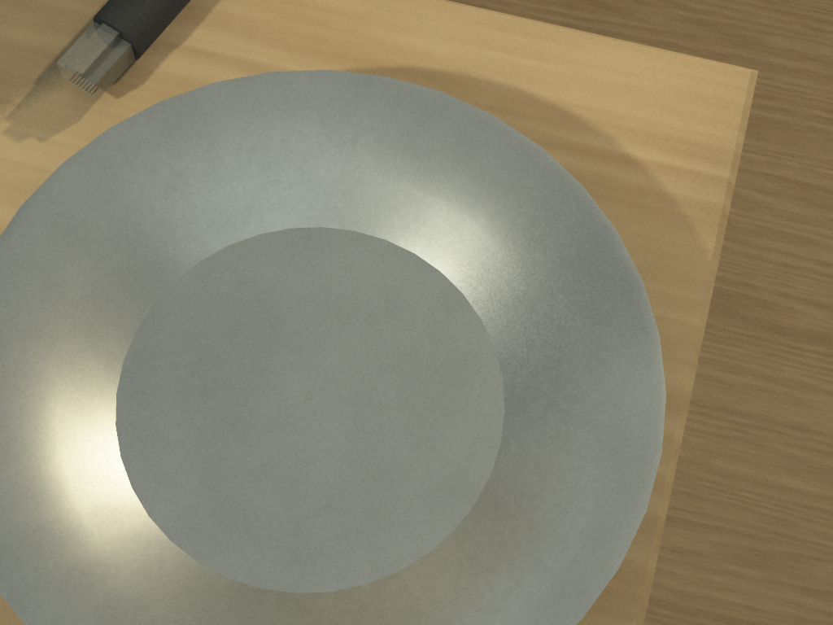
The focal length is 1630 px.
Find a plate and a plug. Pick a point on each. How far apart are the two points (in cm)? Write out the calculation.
Plate: at (320, 369), depth ≈ 37.4 cm
Plug: at (115, 41), depth ≈ 39.9 cm
Offset across the image ≈ 9.5 cm
Depth offset = 39.9 - 37.4 = 2.5 cm
Total distance = √(offset across the image² + depth offset²) = √(9.5² + 2.5²) = 9.8 cm
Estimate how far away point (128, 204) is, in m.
0.380
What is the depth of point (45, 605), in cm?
33.8
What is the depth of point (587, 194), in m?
0.376
